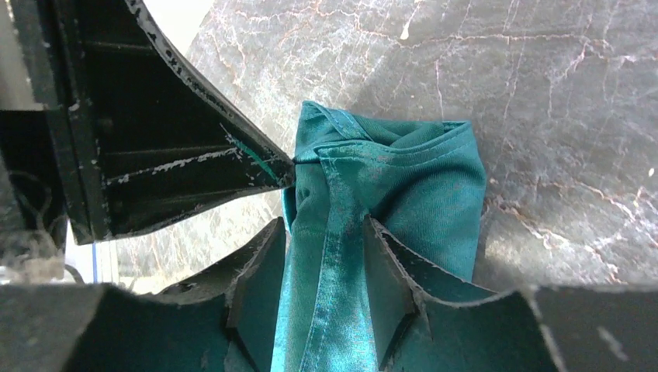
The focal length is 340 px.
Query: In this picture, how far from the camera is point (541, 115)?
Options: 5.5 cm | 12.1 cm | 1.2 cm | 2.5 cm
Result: 12.1 cm
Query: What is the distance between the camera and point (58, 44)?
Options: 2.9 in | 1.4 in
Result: 2.9 in
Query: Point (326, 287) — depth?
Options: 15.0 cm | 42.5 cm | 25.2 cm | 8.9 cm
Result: 15.0 cm
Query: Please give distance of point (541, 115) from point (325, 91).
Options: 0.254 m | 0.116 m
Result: 0.116 m
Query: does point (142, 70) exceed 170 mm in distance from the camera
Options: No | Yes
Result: No
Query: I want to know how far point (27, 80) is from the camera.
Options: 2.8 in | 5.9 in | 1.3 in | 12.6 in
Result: 2.8 in
